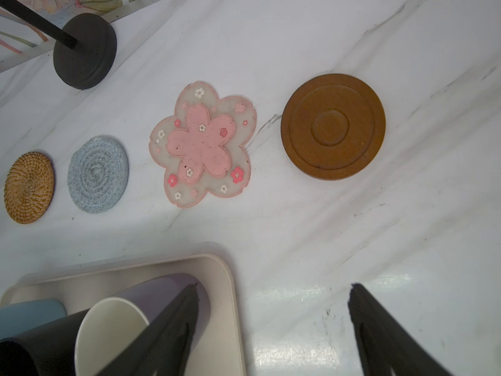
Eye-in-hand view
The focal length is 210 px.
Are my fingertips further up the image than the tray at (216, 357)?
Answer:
Yes.
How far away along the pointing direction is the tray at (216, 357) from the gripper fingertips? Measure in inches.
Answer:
2.6 inches.
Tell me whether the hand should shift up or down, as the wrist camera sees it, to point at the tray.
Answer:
Down.
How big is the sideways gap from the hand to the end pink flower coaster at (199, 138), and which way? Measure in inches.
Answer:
Left 3.6 inches.
